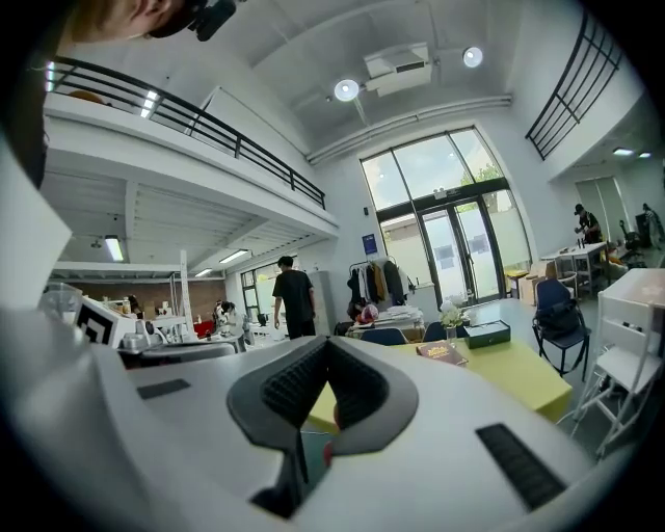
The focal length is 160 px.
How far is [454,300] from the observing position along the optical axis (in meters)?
0.667

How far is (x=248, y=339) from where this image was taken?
3.117 m

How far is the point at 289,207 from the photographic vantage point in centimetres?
240.8

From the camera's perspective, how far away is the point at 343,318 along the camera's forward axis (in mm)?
3844

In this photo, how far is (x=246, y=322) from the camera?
3.138 m

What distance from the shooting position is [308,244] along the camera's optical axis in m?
4.386

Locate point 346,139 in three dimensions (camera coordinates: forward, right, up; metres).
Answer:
(3.475, 0.392, 3.153)

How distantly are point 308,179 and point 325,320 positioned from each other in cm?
364.3

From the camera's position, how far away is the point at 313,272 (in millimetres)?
3817

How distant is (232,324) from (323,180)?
4.407 m

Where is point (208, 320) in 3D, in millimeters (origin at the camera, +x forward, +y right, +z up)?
(5188, -5007, -2432)

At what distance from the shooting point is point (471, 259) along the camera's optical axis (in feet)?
9.292

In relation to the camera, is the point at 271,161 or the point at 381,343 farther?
the point at 271,161

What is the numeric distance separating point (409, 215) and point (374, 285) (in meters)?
1.939

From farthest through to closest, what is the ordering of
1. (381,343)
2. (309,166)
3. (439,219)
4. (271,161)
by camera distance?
(309,166)
(439,219)
(271,161)
(381,343)

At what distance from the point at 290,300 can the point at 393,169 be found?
4042 mm

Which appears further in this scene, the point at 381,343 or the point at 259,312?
the point at 259,312
